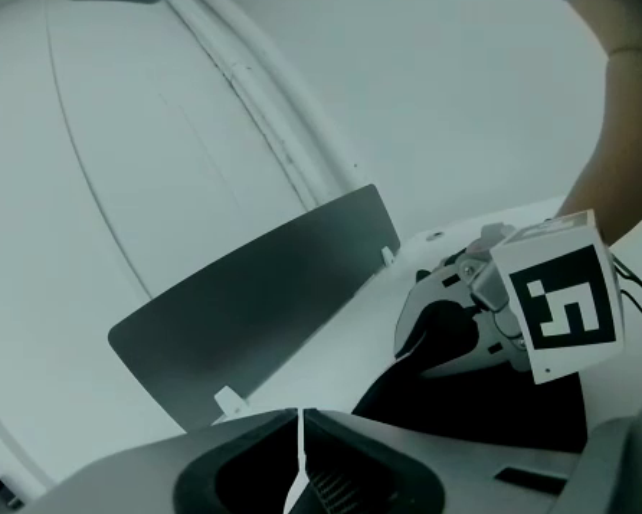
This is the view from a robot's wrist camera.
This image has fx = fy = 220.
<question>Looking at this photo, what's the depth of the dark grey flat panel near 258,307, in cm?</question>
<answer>around 40.3 cm</answer>
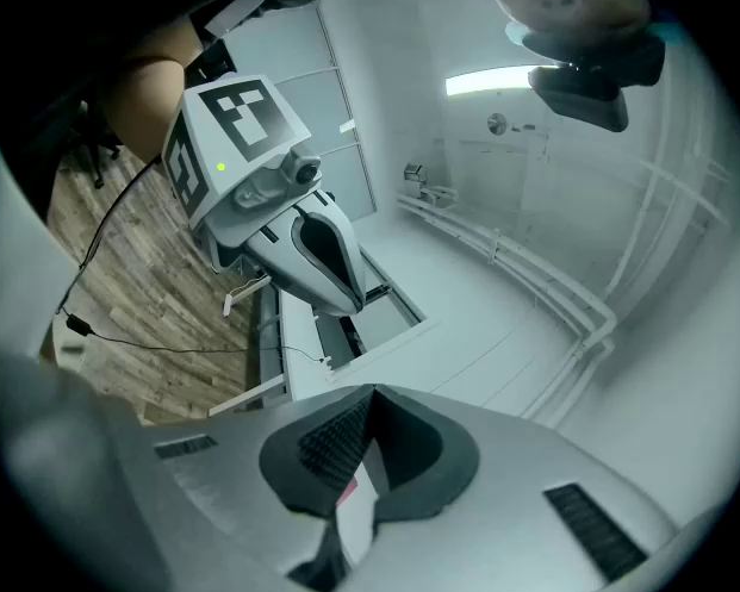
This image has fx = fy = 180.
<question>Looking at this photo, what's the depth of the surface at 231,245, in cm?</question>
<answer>around 9.9 cm</answer>
